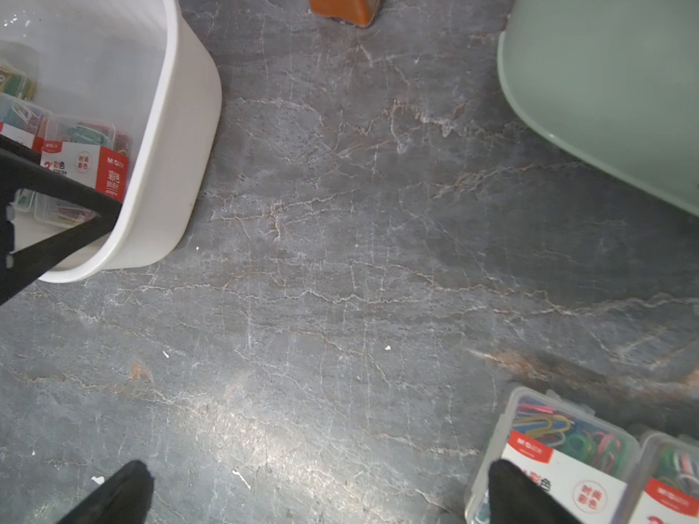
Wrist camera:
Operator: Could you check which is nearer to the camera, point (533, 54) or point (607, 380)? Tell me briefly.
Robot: Between point (533, 54) and point (607, 380), the one that comes first in depth is point (533, 54).
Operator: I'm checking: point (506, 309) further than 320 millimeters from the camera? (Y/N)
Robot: N
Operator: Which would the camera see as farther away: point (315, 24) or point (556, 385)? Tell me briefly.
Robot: Of point (315, 24) and point (556, 385), the more distant from the viewpoint is point (315, 24).
